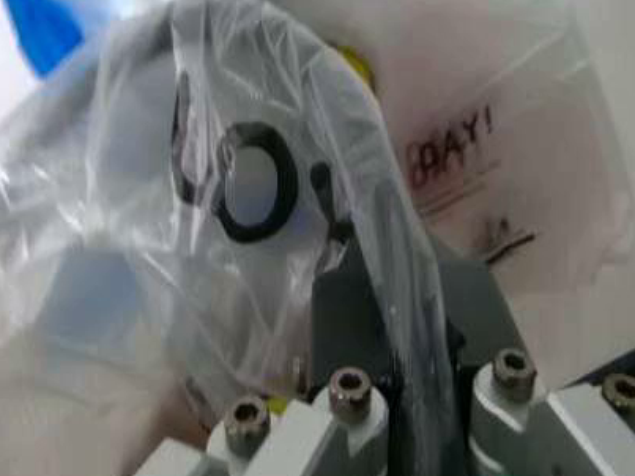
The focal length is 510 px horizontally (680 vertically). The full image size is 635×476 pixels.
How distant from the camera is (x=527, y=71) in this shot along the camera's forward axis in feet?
0.961

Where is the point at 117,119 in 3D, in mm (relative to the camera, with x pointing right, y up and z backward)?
(-65, 29, -169)

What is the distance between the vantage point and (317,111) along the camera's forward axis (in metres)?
0.118

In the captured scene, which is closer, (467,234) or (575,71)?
(575,71)

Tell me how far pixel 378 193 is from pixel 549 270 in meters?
0.278

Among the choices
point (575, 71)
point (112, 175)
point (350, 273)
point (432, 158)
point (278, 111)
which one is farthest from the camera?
point (432, 158)

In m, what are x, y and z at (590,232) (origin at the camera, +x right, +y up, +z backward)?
(0.175, 0.003, -0.321)

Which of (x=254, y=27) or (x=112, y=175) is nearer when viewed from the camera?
(x=254, y=27)

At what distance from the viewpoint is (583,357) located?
1.475 ft

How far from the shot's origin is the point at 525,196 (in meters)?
0.326

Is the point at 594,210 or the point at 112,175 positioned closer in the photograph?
the point at 112,175

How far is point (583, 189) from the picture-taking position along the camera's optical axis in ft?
1.026

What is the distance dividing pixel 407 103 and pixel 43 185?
212 mm

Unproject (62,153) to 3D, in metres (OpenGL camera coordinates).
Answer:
(-0.090, 0.022, -0.182)

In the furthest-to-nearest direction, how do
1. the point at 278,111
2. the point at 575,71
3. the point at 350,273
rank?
the point at 575,71 → the point at 278,111 → the point at 350,273

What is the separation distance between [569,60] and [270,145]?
21.8cm

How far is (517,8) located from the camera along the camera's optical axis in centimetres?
28.1

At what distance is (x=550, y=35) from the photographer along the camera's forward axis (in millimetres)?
282

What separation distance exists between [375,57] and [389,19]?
20 mm

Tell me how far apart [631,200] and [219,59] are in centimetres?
27.6

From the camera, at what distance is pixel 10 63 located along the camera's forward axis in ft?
1.259

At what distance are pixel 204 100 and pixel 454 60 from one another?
0.640ft

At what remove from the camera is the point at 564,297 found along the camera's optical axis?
425 mm
